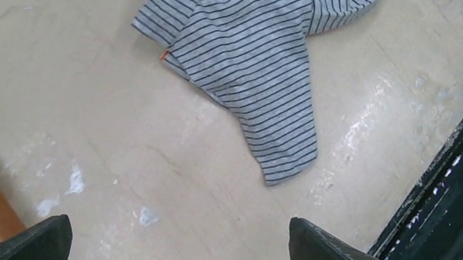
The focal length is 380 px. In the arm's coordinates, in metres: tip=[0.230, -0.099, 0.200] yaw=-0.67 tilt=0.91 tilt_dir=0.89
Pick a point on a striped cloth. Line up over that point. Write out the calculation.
Striped cloth: at (237, 2)
Spot straight below the gripper: (185, 204)
Offset right in the image ≈ 0.042 m
Offset up in the image ≈ 0.166 m
Image right, in the arm's axes = (cos(yaw), sin(yaw)) = (cos(-0.67), sin(-0.67)) = (0.784, -0.621)
Image up, in the arm's axes = (-sin(yaw), cos(yaw)) = (0.621, 0.784)
Move = offset right * image right + offset up * image up = 0.042 * (0.784, -0.621) + 0.166 * (0.621, 0.784) = (0.136, 0.104) m
New position = tip + move = (0.230, -0.099) + (0.136, 0.104) = (0.366, 0.005) m
Distance to move = sqrt(0.136^2 + 0.104^2) = 0.171 m
Lined up before moving (within 0.02 m)? 0.171 >= 0.02, so no
